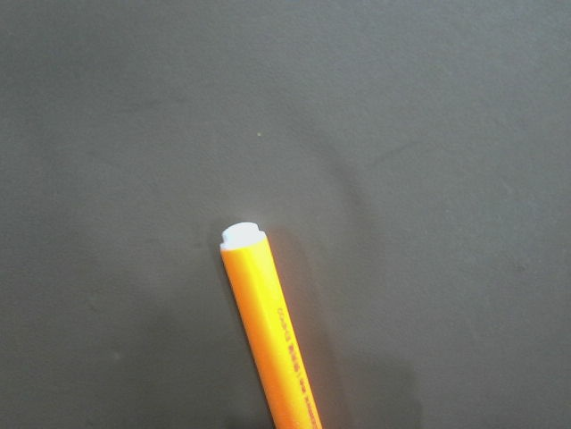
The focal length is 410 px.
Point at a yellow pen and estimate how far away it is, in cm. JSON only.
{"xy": [244, 248], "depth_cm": 13.1}
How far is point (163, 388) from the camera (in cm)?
14.9
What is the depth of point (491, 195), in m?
0.14
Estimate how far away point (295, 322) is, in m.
0.15
